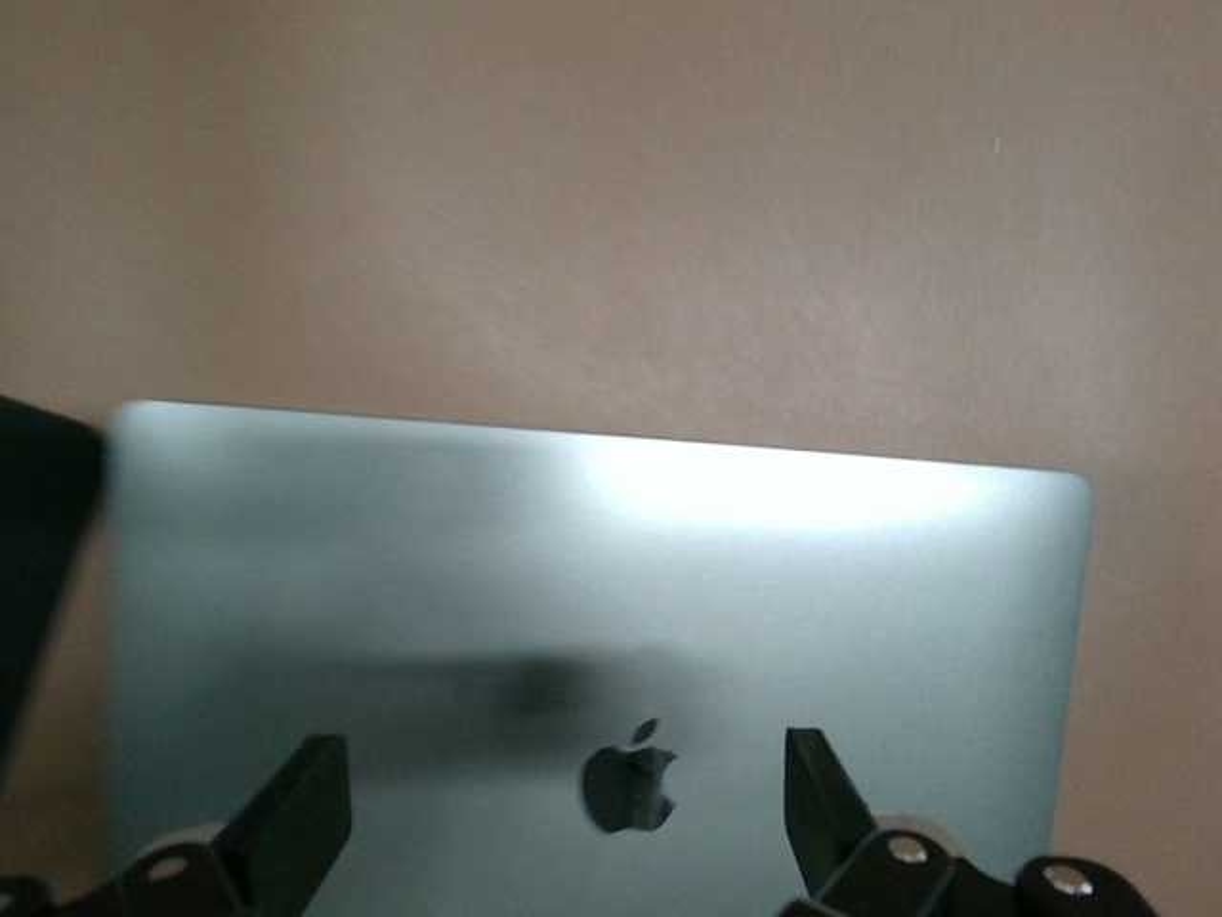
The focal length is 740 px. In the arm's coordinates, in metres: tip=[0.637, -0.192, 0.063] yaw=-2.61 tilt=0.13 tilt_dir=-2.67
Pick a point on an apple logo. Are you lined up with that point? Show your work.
Apple logo: at (621, 778)
Where the gripper would land: (557, 648)
Gap right in the picture ≈ 0.019 m
Gap up in the picture ≈ -0.045 m
Picture right, in the arm's axes = (cos(yaw), sin(yaw)) = (cos(-2.61), sin(-2.61)) = (-0.862, -0.507)
Picture up, in the arm's axes = (-sin(yaw), cos(yaw)) = (0.507, -0.862)
Move = gap right × picture right + gap up × picture up = 0.019 × (-0.862, -0.507) + (-0.045) × (0.507, -0.862) = (-0.039, 0.029) m
Goal = tip + move = (0.637, -0.192) + (-0.039, 0.029) = (0.598, -0.163) m
Distance to move = √((-0.039)² + 0.029²) = 0.049 m
Lined up (within 0.02 m)? 0.049 ≥ 0.02, so no
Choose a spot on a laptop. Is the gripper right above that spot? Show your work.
Laptop: at (510, 610)
Where the gripper would land: (557, 648)
Gap right in the picture ≈ -0.013 m
Gap up in the picture ≈ 0.013 m
Picture right, in the arm's axes = (cos(yaw), sin(yaw)) = (cos(-2.61), sin(-2.61)) = (-0.862, -0.507)
Picture up, in the arm's axes = (-sin(yaw), cos(yaw)) = (0.507, -0.862)
Move = gap right × picture right + gap up × picture up = -0.013 × (-0.862, -0.507) + 0.013 × (0.507, -0.862) = (0.018, -0.005) m
Goal = tip + move = (0.637, -0.192) + (0.018, -0.005) = (0.655, -0.197) m
Distance to move = √(0.018² + (-0.005)²) = 0.019 m
Lined up (within 0.02 m)? 0.019 < 0.02, so yes
